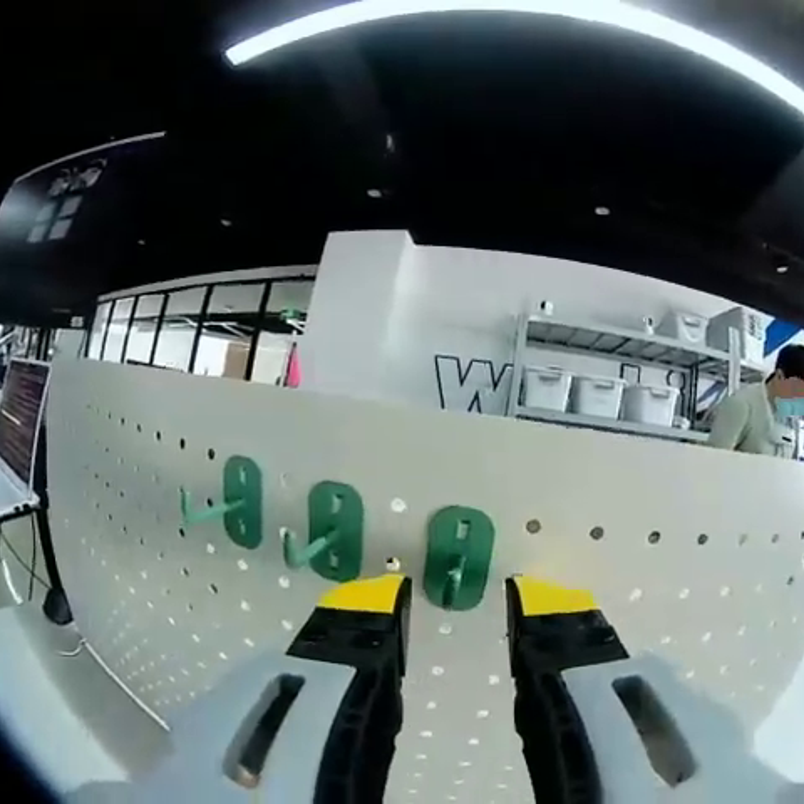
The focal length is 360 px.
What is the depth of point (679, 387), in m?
2.399
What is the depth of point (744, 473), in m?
0.113
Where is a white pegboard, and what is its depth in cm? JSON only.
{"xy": [600, 553], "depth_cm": 12.1}
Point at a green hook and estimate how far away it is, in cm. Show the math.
Location: (459, 560)
Edge pixels: (426, 555), (490, 561)
Span in the image = sqrt((490 - 426)^2 + (561 - 555)^2) = 64 px
True span: about 2.4 cm
Depth = focal length * true span / span in the image = 360 * 2.4 / 64 = 13.5 cm
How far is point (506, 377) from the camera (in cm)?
254.0
